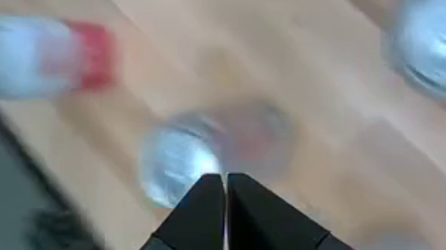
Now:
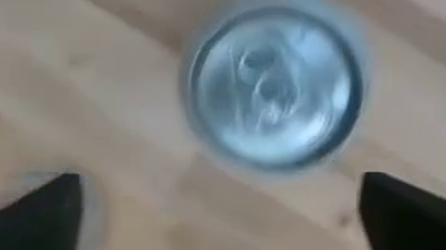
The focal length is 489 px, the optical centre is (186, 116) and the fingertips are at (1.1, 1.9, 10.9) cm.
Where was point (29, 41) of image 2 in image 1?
[266, 2]
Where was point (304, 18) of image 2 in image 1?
out of view
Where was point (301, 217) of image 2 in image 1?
out of view
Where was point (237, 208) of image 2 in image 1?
[404, 170]
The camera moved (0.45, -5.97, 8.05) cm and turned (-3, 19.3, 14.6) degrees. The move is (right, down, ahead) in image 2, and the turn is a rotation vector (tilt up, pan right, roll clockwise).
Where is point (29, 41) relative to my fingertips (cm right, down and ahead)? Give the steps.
Same point in image 1: (266, 2)
Lens distortion: small
Without the rotation = (266, 2) rotated by (3, -19.3, -14.6) degrees = (66, -23)
Parallax in y = -23 − 41 = -64 px
Pixels from centre = -23 − 116 = -139 px
Depth = (focal length × move down − pixels from centre × move ahead) / parallax = (489 × (-5.97) − (-139) × 8.05) / (-64) = (-2919.33 − (-1118.95)) / (-64) = -1800.38 / (-64) = 28.1 cm
Right of the camera = (x − centre x) × depth / focal length = (29 − 186) × 28.1 / 489 = -9.0 cm
Down from the camera = (y − centre y) × depth / focal length = (41 − 116) × 28.1 / 489 = -4.3 cm
From the fingertips = (right, down, depth) − fingertips = (-9.0, -4.3, 28.1) − (1.1, 1.9, 10.9) = (-10.1, -6.2, 17.2) cm
Between the fingers? no
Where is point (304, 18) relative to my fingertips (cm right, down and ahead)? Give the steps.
Same point in image 1: out of view, so can't triangulate
Depth ≈ 14.7 cm
Right of the camera = (x − centre x) × depth / focal length = (304 − 186) × 14.7 / 489 = 3.5 cm
Down from the camera = (y − centre y) × depth / focal length = (18 − 116) × 14.7 / 489 = -2.9 cm
From the fingertips = (right, down, depth) − fingertips = (3.5, -2.9, 14.7) − (1.1, 1.9, 10.9) = (2.4, -4.8, 3.8) cm
Between the fingers? no
